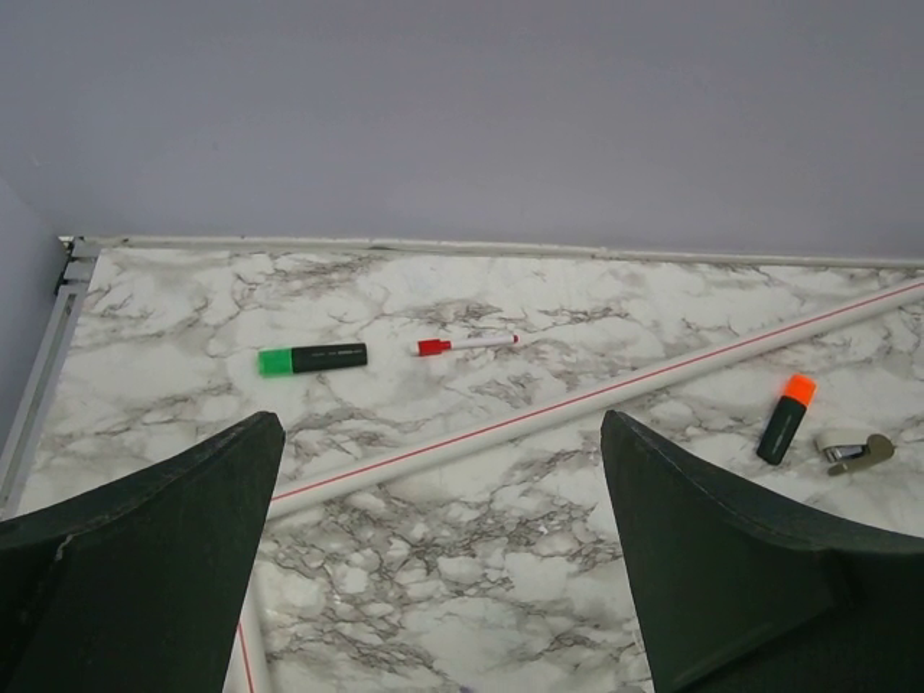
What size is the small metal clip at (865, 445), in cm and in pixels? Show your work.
Actual span ≈ 6.3 cm
Endpoints: (825, 454), (890, 441)
Span in pixels = sqrt((890 - 825)^2 + (454 - 441)^2) = 66 px
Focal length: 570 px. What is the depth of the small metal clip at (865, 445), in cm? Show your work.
Distance = focal length * actual span / span in pixels = 570 * 6.3 / 66 = 54.4 cm
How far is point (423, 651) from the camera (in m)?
0.459
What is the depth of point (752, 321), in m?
0.640
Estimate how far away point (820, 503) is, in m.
0.548
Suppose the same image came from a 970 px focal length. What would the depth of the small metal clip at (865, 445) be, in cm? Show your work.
Distance = focal length * actual span / span in pixels = 970 * 6.3 / 66 = 92.6 cm
